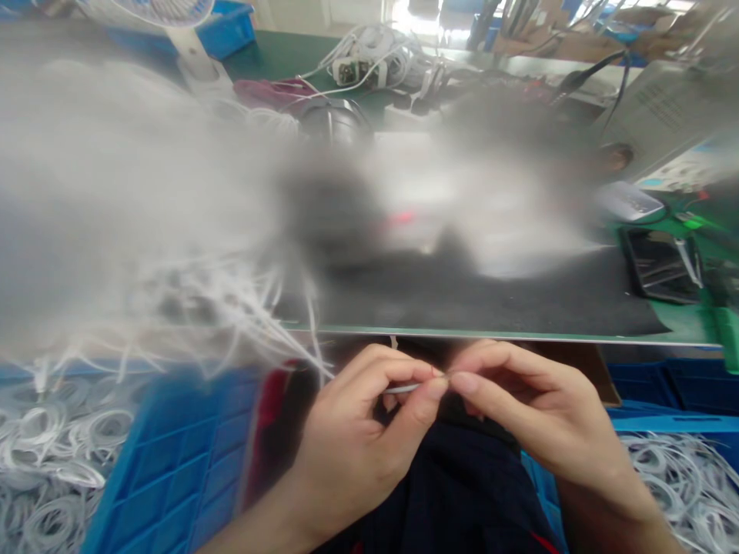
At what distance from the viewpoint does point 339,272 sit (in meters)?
0.304

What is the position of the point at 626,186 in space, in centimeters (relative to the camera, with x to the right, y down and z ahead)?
(46.8, -21.9, 40.1)

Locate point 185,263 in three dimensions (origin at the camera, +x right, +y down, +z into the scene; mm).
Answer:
(-207, -20, 291)

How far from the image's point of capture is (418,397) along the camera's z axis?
0.497 feet

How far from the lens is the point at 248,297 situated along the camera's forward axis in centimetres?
28.3

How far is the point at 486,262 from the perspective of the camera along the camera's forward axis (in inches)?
12.60

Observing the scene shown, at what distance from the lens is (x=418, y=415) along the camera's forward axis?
14.5 centimetres

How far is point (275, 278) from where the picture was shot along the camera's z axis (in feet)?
0.979

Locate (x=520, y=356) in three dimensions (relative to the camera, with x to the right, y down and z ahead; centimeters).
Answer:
(10.2, 7.1, 15.4)

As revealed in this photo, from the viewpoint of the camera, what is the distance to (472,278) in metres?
0.309

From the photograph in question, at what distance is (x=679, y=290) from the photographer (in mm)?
301

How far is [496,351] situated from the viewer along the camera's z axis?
0.527ft
